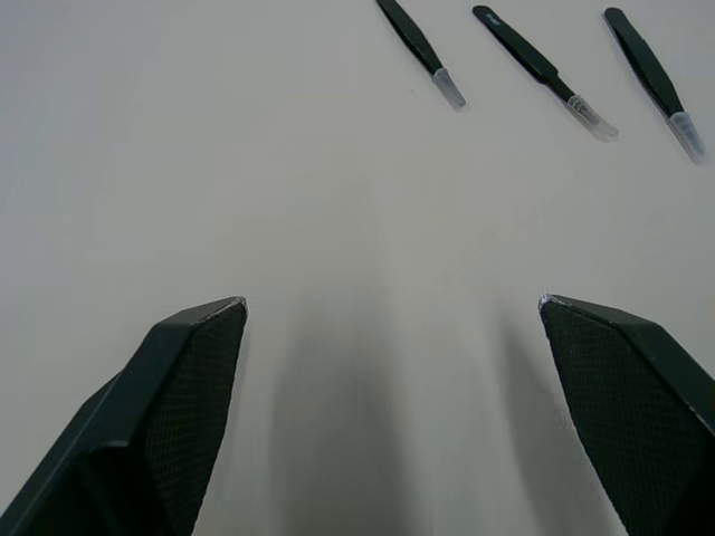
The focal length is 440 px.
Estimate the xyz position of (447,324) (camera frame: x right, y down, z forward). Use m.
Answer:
(0.026, 0.016, 0.127)

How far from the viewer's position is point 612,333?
0.242 feet

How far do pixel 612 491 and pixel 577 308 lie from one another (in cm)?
3.3

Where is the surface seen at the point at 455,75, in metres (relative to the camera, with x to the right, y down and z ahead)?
(0.045, -0.089, 0.204)

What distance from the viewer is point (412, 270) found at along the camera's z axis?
0.14 meters

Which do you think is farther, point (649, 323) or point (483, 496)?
point (483, 496)

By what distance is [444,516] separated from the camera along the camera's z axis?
99mm

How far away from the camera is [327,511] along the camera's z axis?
0.10m

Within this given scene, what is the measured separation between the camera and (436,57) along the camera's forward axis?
0.20 meters

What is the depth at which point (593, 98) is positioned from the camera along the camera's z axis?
0.619 feet

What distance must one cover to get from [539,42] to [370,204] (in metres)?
0.14

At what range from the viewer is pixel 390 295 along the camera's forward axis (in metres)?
0.13

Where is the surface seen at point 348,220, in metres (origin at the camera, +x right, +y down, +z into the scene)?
(-0.003, -0.016, 0.152)

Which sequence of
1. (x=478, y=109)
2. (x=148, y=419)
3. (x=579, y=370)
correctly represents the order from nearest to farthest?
1. (x=148, y=419)
2. (x=579, y=370)
3. (x=478, y=109)

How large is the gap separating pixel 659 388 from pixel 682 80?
0.19 m

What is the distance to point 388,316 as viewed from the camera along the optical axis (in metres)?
0.13

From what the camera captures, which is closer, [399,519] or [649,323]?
[649,323]

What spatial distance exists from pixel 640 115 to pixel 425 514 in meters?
0.18

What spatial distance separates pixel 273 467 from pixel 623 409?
0.251ft

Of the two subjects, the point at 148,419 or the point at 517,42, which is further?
the point at 517,42

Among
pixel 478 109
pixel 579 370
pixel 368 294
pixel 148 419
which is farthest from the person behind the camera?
pixel 478 109

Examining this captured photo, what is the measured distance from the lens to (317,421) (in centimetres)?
11.2

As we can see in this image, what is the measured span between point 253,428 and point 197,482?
1.56 inches
